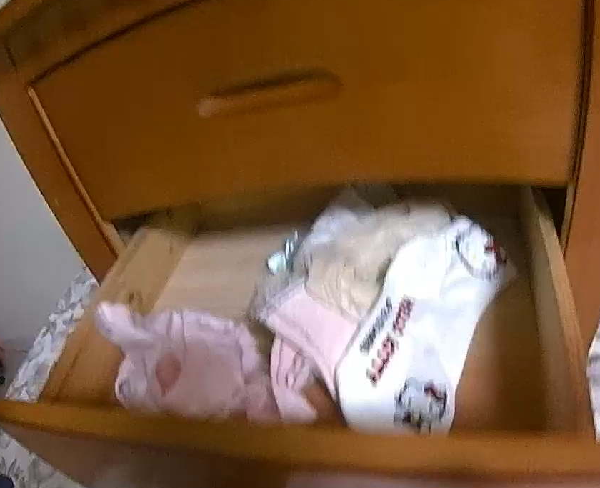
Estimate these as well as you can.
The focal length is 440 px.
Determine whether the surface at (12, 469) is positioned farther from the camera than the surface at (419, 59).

yes

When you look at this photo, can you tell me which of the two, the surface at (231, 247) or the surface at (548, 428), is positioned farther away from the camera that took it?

the surface at (231, 247)

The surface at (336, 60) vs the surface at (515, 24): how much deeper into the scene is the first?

~1.8in

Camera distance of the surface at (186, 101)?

~11.4in

